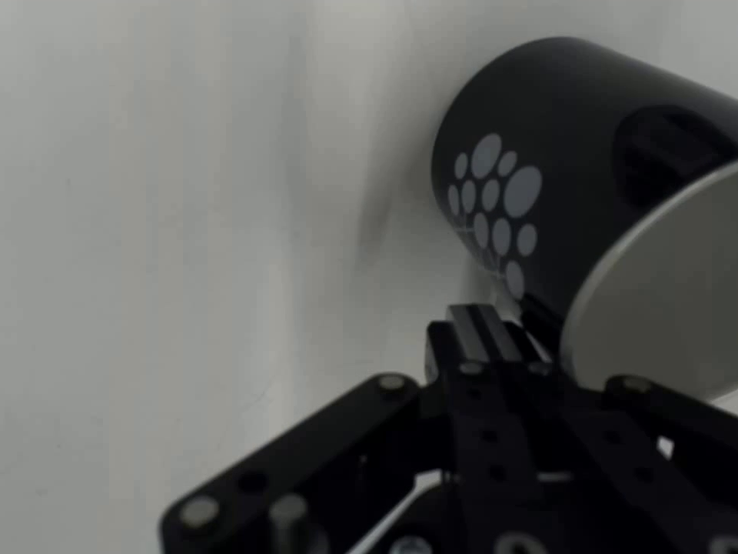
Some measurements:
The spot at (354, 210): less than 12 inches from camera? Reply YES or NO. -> YES.
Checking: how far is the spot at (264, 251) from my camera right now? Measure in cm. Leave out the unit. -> 21.6
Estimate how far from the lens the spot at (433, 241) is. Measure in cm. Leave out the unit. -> 23.1
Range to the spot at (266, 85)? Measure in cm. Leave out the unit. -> 18.2
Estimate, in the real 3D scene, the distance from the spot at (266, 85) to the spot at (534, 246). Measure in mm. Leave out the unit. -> 100
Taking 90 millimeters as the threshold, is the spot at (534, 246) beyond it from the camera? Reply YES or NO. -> YES.
